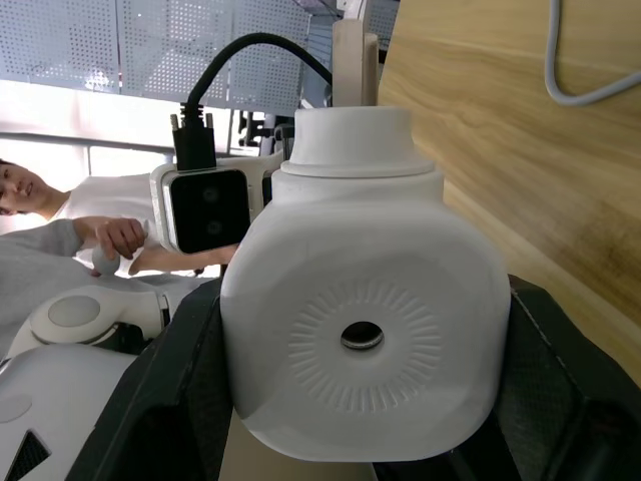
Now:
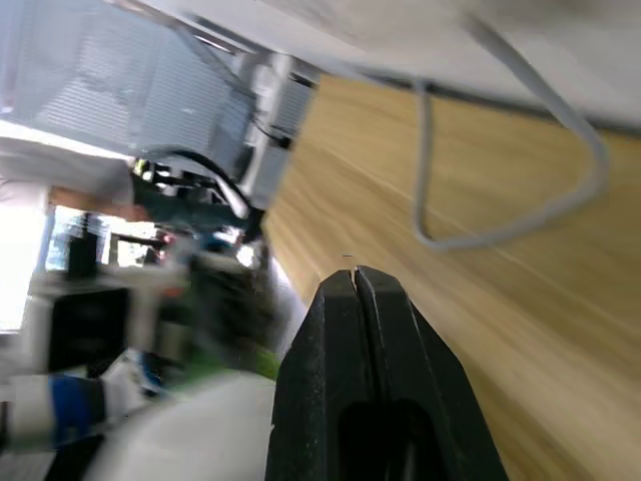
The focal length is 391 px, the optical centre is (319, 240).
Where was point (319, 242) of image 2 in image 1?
[432, 140]
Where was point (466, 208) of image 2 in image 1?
[619, 41]
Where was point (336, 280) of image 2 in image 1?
on the gripper
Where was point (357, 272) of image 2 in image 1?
on the gripper
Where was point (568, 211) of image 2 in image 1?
out of view
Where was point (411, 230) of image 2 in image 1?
[542, 93]
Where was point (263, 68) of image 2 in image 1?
out of view
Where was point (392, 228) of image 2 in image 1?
[517, 99]
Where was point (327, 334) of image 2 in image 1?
on the gripper
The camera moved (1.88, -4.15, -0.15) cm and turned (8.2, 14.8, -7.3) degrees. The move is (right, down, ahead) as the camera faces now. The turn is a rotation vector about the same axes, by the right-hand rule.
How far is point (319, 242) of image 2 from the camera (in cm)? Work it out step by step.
Same point in image 1: (432, 140)
Lens distortion: small
With the camera's turn undone = (432, 140) rotated by (-8.2, -14.8, 7.3) degrees = (334, 209)
Shift in y = 209 − 242 = -33 px
Pixels from centre = 209 − 240 = -31 px
Depth = (focal length × move down − pixels from centre × move ahead) ÷ shift = (391 × (-4.15) − (-31) × (-0.15)) ÷ (-33) = (-1622.65 − 4.65) ÷ (-33) = -1627.3 ÷ (-33) = 49.3 cm
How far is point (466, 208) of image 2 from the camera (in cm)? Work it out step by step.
Same point in image 1: (619, 41)
Lens distortion: too large to triangulate
Depth ≈ 29.4 cm
